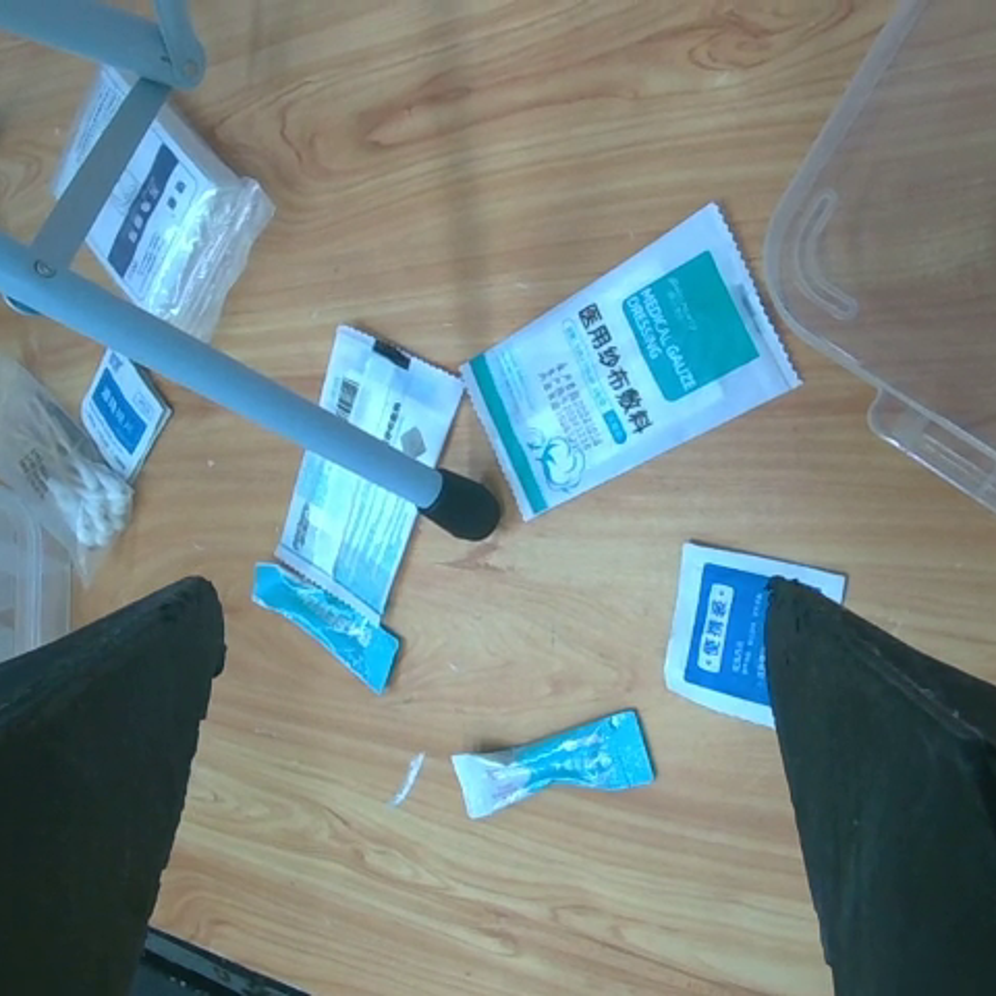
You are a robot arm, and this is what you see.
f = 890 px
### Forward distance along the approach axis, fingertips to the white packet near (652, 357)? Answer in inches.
5.0

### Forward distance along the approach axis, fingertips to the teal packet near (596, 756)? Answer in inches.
1.6

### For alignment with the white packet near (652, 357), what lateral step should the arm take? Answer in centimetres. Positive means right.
4.7

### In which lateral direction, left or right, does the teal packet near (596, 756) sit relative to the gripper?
right

